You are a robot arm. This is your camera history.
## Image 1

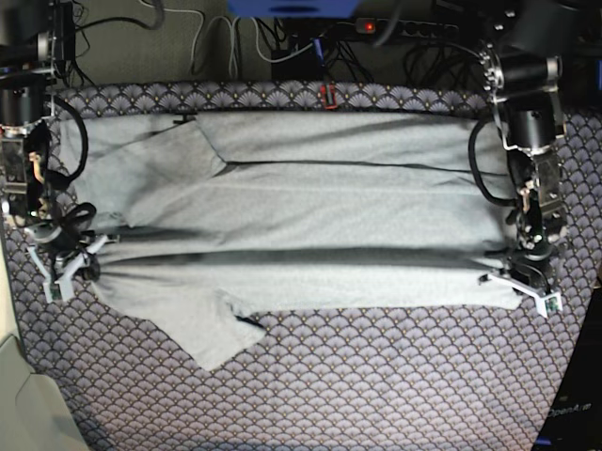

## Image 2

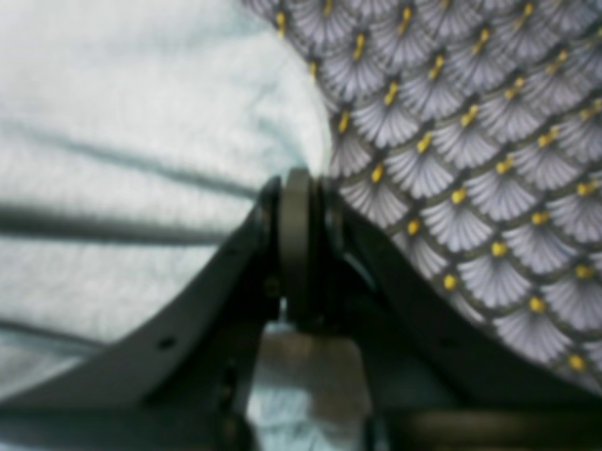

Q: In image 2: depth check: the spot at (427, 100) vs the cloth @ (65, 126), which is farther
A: The spot at (427, 100)
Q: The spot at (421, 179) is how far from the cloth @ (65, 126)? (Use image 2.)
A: 155 mm
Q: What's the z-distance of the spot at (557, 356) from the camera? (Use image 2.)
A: 149 mm
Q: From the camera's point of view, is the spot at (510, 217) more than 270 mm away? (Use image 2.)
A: No
